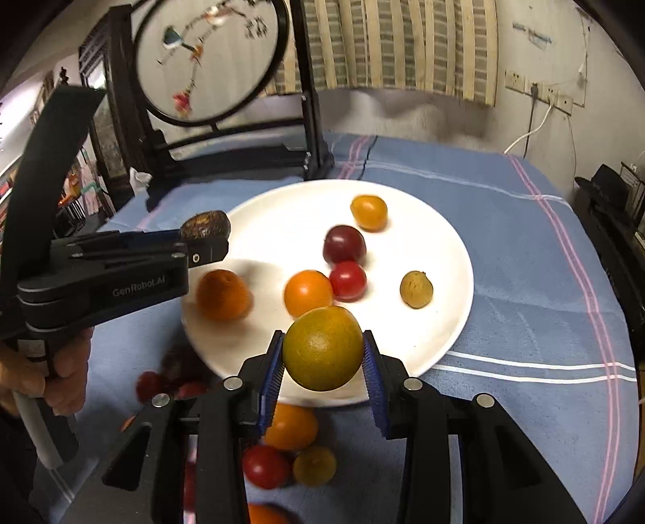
- Identify the one closer to the camera: the yellow-green citrus located at 323,349 or the spot at pixel 323,188.
- The yellow-green citrus located at 323,349.
- What's the camera depth reading for the green-yellow fruit located at 315,464? (in centimetres) Roughly is fine.
- 11 cm.
- i need the depth for the red tomato located at 265,466
(in centimetres) Roughly is fine.
- 11 cm.
- What's the z-distance of the spot at pixel 263,85 from the camera? (in centimetres) Roughly is fine.
- 28 cm.
- Compute the depth of the spot at pixel 278,193 in camera coordinates. (in centimetres) Roughly is fine.
- 29 cm.
- Estimate the camera's range to the spot at pixel 506,406. (in centimetres) Roughly is fine.
- 13 cm.
